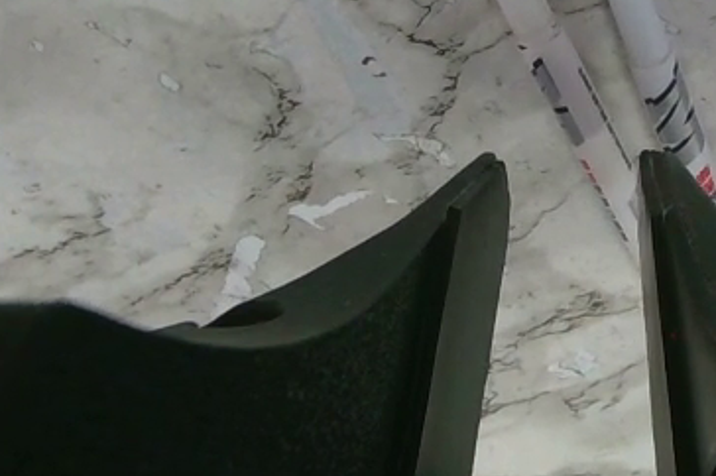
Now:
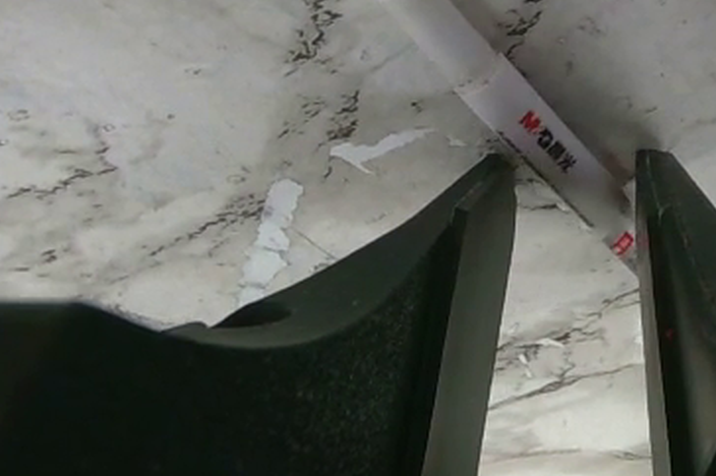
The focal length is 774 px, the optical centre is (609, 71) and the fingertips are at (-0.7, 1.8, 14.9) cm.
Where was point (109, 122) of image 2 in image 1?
[107, 192]
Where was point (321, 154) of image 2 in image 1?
[281, 213]
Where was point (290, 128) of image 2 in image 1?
[256, 193]
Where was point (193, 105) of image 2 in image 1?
[178, 176]
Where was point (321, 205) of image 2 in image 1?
[280, 256]
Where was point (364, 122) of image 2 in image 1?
[317, 187]
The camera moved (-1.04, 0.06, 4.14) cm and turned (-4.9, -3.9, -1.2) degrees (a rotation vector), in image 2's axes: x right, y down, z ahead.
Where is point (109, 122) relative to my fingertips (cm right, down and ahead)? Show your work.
Match in image 1: (107, 192)
Lens distortion: small
Without the rotation = (107, 192) rotated by (4.9, 3.9, 1.2) degrees = (181, 112)
Disparity in x = 181 - 109 = 72 px
Pixels from centre = 181 - 609 = -428 px
Depth = (focal length · move right - pixels from centre · move ahead) / disparity = (774 · (-1.04) - (-428) · 4.14) / 72 = (-804.96 - (-1771.92)) / 72 = 966.96 / 72 = 13.4 cm
Right of the camera = (x - centre x) · depth / focal length = (109 - 609) · 13.4 / 774 = -8.7 cm
Down from the camera = (y - centre y) · depth / focal length = (122 - 71) · 13.4 / 774 = 0.9 cm
Offset = (right, down, depth) - fingertips = (-8.7, 0.9, 13.4) - (-0.7, 1.8, 14.9) = (-8.0, -0.9, -1.5) cm
Between the fingers? no
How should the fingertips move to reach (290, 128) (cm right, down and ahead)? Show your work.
Match in image 1: (256, 193)
Lens distortion: small
Without the rotation = (256, 193) rotated by (4.9, 3.9, 1.2) degrees = (319, 117)
Disparity in x = 319 - 290 = 29 px
Pixels from centre = 319 - 609 = -290 px
Depth = (focal length · move right - pixels from centre · move ahead) / disparity = (774 · (-1.04) - (-290) · 4.14) / 29 = (-804.96 - (-1200.6)) / 29 = 395.64 / 29 = 13.6 cm
Right of the camera = (x - centre x) · depth / focal length = (290 - 609) · 13.6 / 774 = -5.6 cm
Down from the camera = (y - centre y) · depth / focal length = (128 - 71) · 13.6 / 774 = 1.0 cm
Offset = (right, down, depth) - fingertips = (-5.6, 1.0, 13.6) - (-0.7, 1.8, 14.9) = (-4.9, -0.8, -1.3) cm
Between the fingers? maybe
